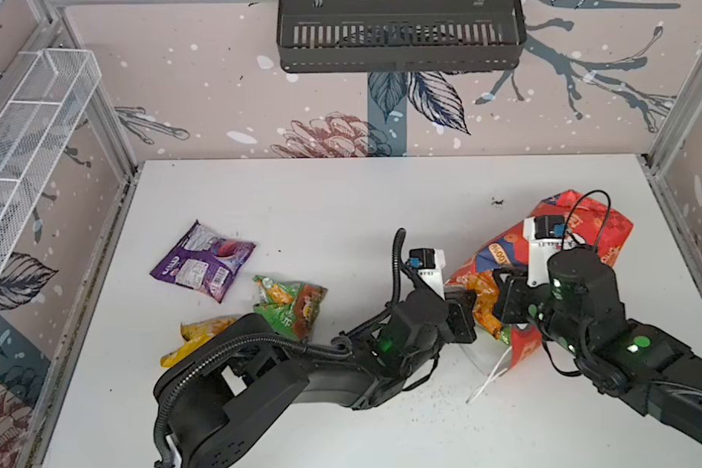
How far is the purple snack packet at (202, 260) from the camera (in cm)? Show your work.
Endpoints: (191, 287), (213, 234)
Physical span ≈ 10.5 cm
Apparent span = √((213 − 191)² + (287 − 234)²) = 57 px
Focal length ≈ 560 px
Distance = focal length × physical span / apparent span = 560 × 10.5 / 57 = 103.2 cm
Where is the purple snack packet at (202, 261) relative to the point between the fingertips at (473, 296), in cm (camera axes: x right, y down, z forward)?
-47.0, -4.4, 13.1
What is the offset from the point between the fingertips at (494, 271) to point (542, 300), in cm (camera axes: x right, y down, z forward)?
3.0, 2.1, -12.6
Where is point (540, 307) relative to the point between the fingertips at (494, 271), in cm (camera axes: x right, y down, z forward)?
2.6, 3.0, -13.0
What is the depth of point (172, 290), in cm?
102.1
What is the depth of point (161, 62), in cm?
108.1
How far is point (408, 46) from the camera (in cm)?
106.5
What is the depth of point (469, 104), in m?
1.174
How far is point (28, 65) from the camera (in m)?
0.880
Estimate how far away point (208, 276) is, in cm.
99.7
